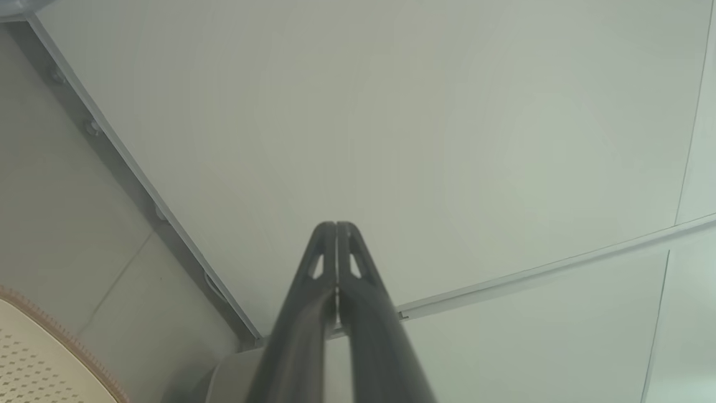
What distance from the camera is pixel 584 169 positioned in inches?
31.98

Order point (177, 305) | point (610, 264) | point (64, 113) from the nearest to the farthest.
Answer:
1. point (64, 113)
2. point (177, 305)
3. point (610, 264)

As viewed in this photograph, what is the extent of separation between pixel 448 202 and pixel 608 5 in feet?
1.56

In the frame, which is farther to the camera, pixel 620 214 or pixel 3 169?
pixel 620 214

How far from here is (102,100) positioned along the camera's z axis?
64.1 cm

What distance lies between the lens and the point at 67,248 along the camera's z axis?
1.955ft

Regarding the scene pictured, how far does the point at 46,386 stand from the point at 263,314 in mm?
591

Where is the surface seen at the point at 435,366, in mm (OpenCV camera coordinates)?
(248, 531, 1119)

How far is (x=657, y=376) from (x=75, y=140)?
1895mm

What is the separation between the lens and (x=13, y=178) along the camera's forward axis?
1.757 feet

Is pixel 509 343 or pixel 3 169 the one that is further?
pixel 509 343

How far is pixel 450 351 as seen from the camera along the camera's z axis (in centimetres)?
108.9

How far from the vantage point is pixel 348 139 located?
2.390ft

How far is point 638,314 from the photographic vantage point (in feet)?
3.47

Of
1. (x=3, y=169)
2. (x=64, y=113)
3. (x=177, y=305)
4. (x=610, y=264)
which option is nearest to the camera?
(x=3, y=169)

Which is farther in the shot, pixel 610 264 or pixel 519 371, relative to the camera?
pixel 519 371

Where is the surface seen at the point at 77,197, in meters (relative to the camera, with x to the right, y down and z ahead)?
(-0.552, -0.008, 0.652)

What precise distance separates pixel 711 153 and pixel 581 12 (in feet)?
1.63

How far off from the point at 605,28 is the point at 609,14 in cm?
2.3

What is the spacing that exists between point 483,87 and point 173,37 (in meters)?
0.58

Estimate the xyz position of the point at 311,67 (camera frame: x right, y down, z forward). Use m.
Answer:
(-0.087, -0.250, 0.651)

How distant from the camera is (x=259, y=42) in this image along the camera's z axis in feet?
2.04

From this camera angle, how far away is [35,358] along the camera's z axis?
1.205 feet
